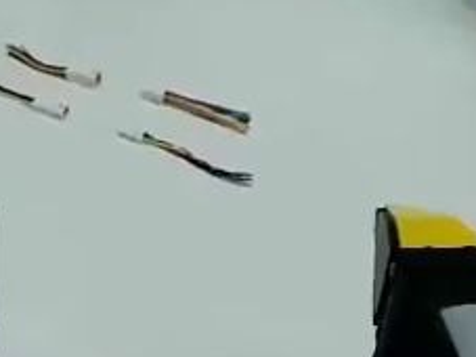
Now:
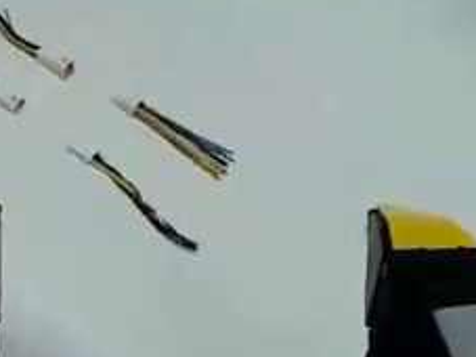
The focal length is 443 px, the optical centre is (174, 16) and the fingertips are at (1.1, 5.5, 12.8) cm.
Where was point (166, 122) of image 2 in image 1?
[193, 101]
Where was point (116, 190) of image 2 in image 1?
[168, 155]
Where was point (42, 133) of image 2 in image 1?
[91, 128]
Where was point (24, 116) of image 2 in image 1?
[70, 119]
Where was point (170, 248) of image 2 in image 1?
[229, 186]
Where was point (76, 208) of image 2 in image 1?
[141, 175]
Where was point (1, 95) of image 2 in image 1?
[47, 107]
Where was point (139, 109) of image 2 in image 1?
[167, 96]
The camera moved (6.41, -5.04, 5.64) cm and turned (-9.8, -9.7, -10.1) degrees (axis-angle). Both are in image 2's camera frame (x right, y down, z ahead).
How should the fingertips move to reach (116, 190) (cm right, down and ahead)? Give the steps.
Same point in image 1: (168, 155)
Lens distortion: noticeable, but triangulation still works here
Without the rotation = (168, 155) rotated by (9.8, 9.7, 10.1) degrees = (225, 80)
Disparity in y = 80 - 190 = -110 px
Pixels from centre = 80 - 16 = 64 px
Depth = (focal length · move down - pixels from centre · move ahead) / disparity = (443 · (-5.04) - 64 · 5.64) / (-110) = (-2232.72 - 360.96) / (-110) = -2593.68 / (-110) = 23.6 cm
Right of the camera ≈ -3.3 cm
Down from the camera ≈ 9.8 cm
Offset = (right, down, depth) - fingertips = (-3.3, 9.8, 23.6) - (1.1, 5.5, 12.8) = (-4.4, 4.3, 10.8) cm
If I closed now, would that point be between the fingertips? no
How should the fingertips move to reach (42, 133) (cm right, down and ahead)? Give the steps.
Same point in image 1: (91, 128)
Lens distortion: noticeable, but triangulation still works here
Without the rotation = (91, 128) rotated by (9.8, 9.7, 10.1) degrees = (157, 40)
Disparity in x = 157 - 42 = 115 px
Pixels from centre = 157 - 174 = -17 px
Depth = (focal length · move right - pixels from centre · move ahead) / disparity = (443 · 6.41 - (-17) · 5.64) / 115 = (2839.63 - (-95.88)) / 115 = 2935.51 / 115 = 25.5 cm
Right of the camera ≈ -8.1 cm
Down from the camera ≈ 7.2 cm
Offset = (right, down, depth) - fingertips = (-8.1, 7.2, 25.5) - (1.1, 5.5, 12.8) = (-9.2, 1.7, 12.7) cm
If I closed now, would that point be between the fingertips? no
